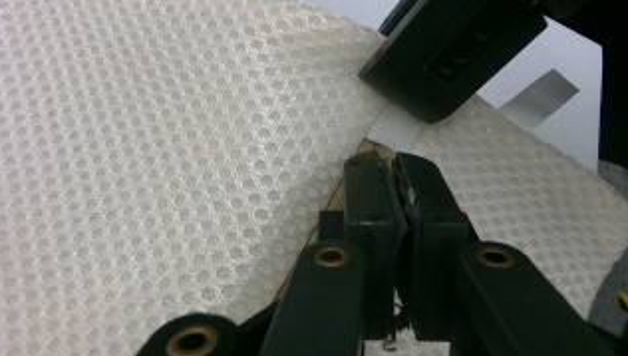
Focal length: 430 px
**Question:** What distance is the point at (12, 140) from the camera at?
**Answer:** It's 15.0 centimeters away.

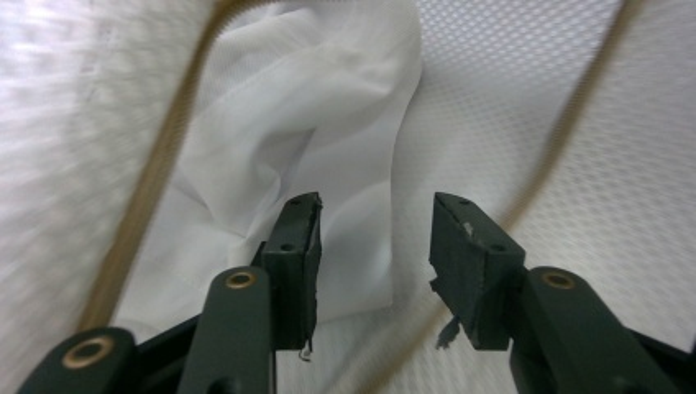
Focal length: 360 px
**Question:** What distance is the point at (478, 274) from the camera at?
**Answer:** It's 6.8 centimeters away.

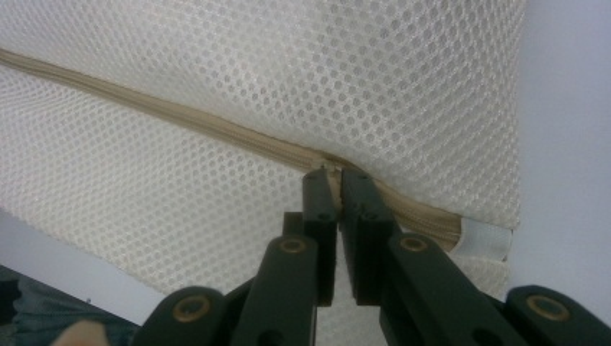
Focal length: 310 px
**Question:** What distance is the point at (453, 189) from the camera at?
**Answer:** It's 9.8 centimeters away.

